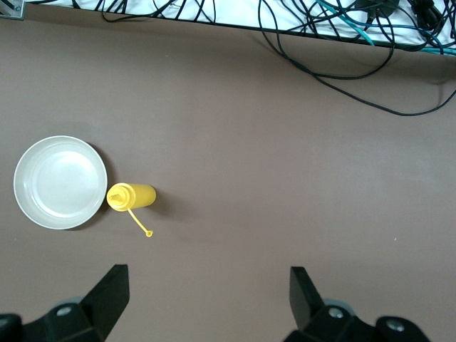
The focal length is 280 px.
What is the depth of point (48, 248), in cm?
59.7
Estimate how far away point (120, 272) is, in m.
0.139
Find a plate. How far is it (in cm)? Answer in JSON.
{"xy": [60, 178], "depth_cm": 59.7}
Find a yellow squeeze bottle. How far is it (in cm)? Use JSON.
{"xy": [125, 196], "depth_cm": 45.0}
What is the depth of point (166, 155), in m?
0.603
